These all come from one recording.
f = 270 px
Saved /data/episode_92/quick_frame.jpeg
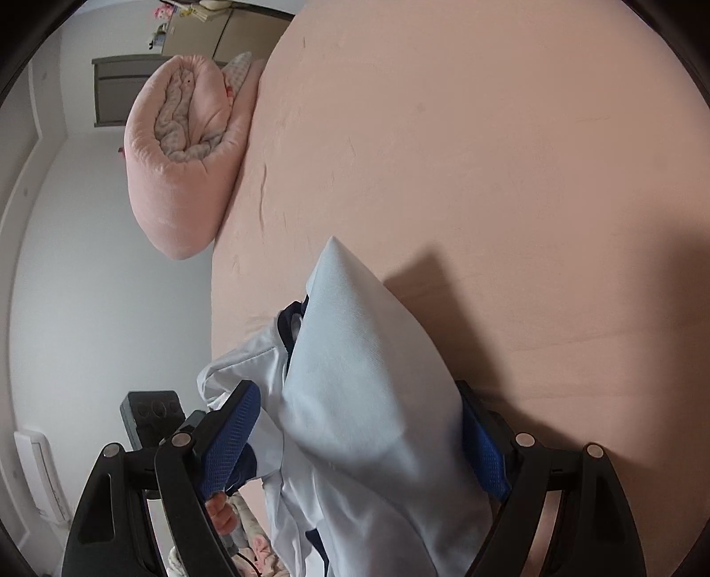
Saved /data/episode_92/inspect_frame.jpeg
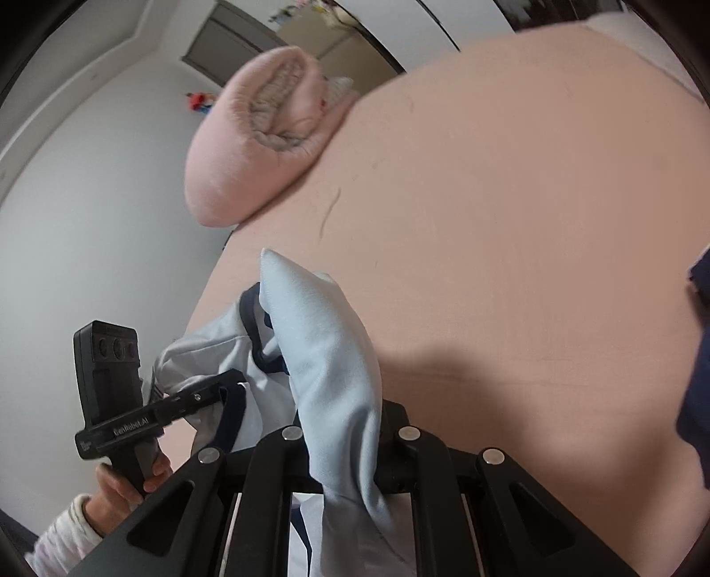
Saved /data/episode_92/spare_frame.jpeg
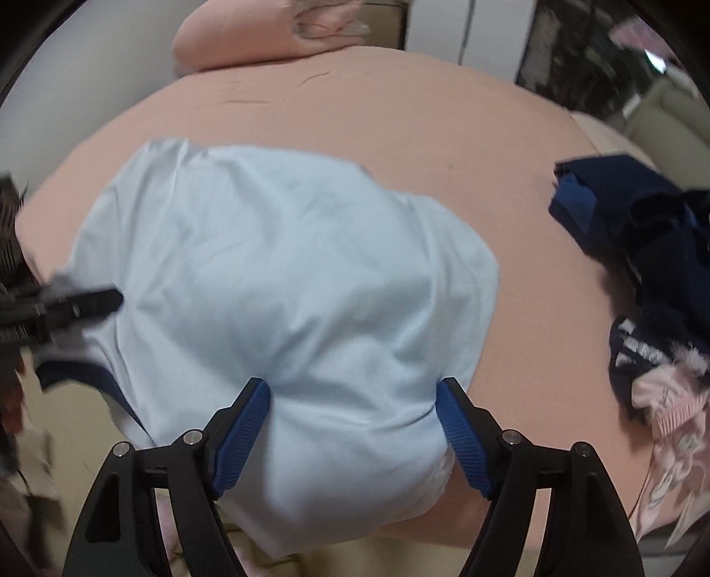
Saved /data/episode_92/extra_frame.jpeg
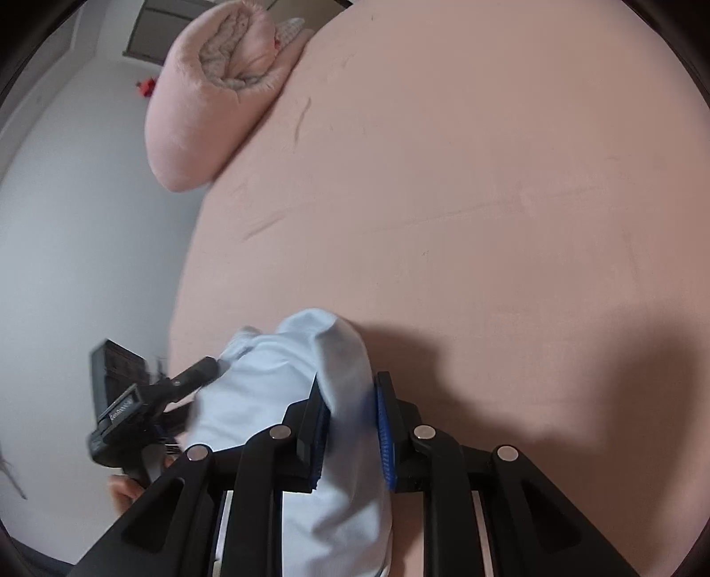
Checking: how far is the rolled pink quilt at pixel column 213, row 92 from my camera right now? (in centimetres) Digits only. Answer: 47.8
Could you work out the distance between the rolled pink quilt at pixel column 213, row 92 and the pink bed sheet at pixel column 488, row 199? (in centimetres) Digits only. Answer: 72.8
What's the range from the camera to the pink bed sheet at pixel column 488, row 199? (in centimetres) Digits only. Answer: 12.9
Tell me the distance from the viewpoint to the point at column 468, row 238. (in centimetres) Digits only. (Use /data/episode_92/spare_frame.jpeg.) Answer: 15.4
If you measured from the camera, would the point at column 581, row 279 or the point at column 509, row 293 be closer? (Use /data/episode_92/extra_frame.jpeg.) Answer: point at column 581, row 279
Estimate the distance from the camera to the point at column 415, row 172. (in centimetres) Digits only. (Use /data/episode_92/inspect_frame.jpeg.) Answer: 39.0
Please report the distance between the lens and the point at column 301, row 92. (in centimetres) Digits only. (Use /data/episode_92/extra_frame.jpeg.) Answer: 43.2
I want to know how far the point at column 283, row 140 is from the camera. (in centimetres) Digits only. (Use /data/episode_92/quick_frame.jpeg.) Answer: 35.4
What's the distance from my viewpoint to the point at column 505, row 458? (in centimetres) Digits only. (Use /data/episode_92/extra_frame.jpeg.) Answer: 6.4
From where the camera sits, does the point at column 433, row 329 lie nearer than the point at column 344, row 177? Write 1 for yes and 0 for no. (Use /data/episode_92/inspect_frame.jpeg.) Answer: 1
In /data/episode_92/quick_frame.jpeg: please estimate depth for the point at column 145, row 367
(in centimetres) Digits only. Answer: 113.9
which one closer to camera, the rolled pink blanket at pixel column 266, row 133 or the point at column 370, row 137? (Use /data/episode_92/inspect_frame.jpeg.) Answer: point at column 370, row 137
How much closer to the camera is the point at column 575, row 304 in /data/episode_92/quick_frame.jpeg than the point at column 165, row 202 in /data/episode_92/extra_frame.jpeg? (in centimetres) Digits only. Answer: 103.0
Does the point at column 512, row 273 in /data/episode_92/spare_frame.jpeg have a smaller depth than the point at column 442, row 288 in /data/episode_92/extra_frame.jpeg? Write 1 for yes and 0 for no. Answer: 0
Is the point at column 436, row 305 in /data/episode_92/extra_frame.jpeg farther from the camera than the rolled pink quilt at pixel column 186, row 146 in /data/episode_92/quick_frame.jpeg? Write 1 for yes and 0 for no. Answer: 0
